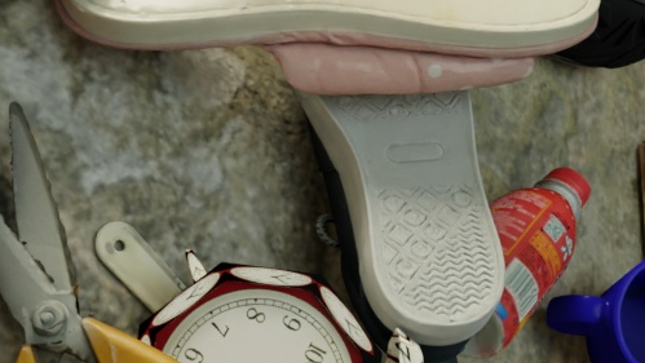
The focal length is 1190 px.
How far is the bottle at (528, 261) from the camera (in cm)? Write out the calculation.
Endpoints: (545, 174), (496, 355)
Actual size ~ 11.0 cm
Size in the image = sqrt((545 - 496)**2 + (355 - 174)**2) = 188 px
Depth = focal length * actual size / size in the image = 1190 * 11.0 / 188 = 69.6 cm
